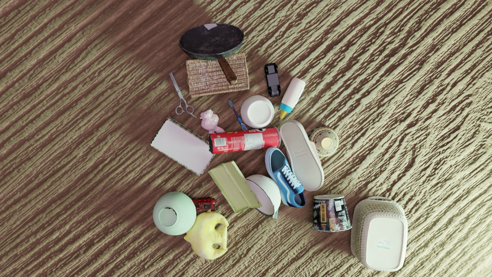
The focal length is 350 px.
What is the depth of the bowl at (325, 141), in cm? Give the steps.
Endpoints: (316, 126), (332, 154)
Physical size ≈ 11.2 cm
Size in pixels = √((332 − 316)² + (154 − 126)²) = 32 px
Depth = focal length × physical size ÷ size in pixels = 350 × 11.2 ÷ 32 = 122.5 cm
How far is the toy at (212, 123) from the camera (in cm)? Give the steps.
Endpoints: (207, 109), (218, 133)
Physical size ≈ 8.6 cm
Size in pixels = √((218 − 207)² + (133 − 109)²) = 26 px
Depth = focal length × physical size ÷ size in pixels = 350 × 8.6 ÷ 26 = 115.8 cm
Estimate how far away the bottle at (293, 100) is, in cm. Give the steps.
Endpoints: (300, 79), (280, 118)
Physical size ≈ 15.1 cm
Size in pixels = √((300 − 280)² + (118 − 79)²) = 44 px
Depth = focal length × physical size ÷ size in pixels = 350 × 15.1 ÷ 44 = 120.1 cm
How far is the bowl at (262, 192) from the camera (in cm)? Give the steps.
Endpoints: (259, 174), (275, 218)
Physical size ≈ 15.8 cm
Size in pixels = √((275 − 259)² + (218 − 174)²) = 47 px
Depth = focal length × physical size ÷ size in pixels = 350 × 15.8 ÷ 47 = 117.7 cm
